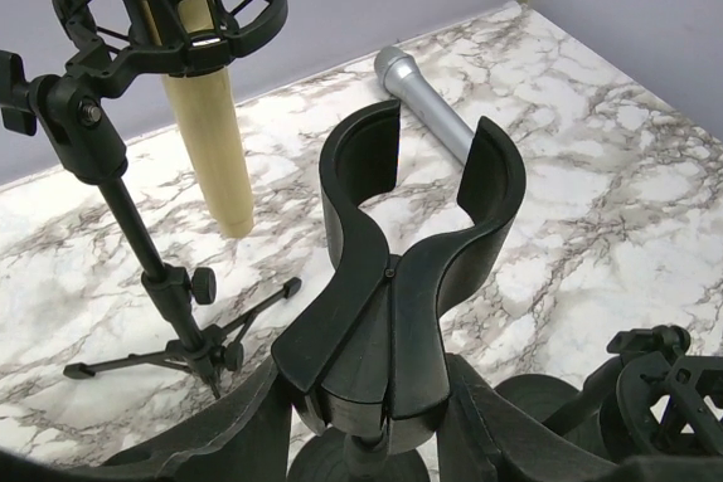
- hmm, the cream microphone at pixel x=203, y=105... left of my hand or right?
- That's left.
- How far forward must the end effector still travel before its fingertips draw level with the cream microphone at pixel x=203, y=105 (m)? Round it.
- Around 0.16 meters forward.
